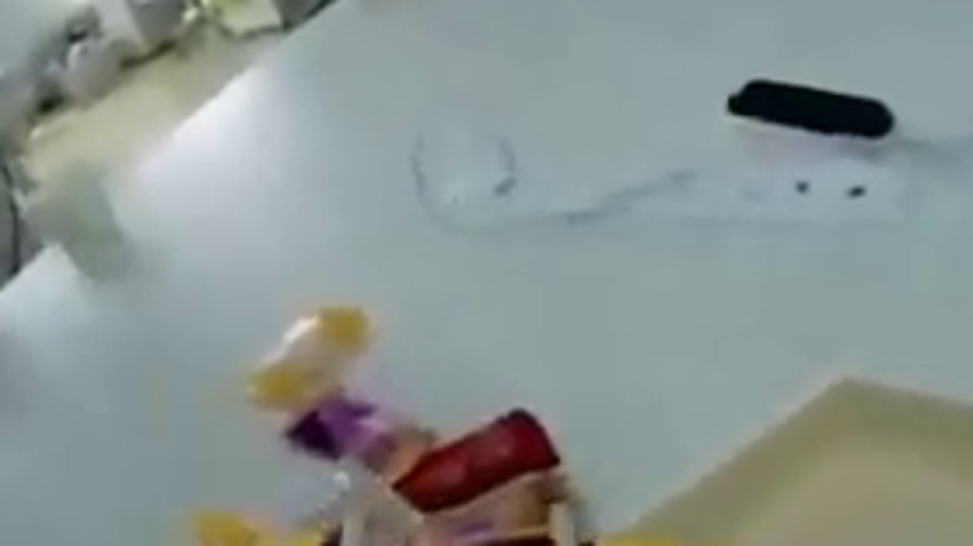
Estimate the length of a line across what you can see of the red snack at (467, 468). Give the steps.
Physical size ≈ 6.8 cm
Opposite edges: (408, 496), (545, 434)
Size in the image = √((545 − 408)² + (496 − 434)²) = 150 px
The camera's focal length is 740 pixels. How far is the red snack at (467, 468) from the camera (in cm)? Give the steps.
Depth = focal length × physical size / size in the image = 740 × 6.8 / 150 = 33.5 cm
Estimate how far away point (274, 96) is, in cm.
82.2
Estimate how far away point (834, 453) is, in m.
0.259
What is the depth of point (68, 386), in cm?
48.3
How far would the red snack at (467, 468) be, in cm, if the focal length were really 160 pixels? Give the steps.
Depth = focal length × physical size / size in the image = 160 × 6.8 / 150 = 7.3 cm
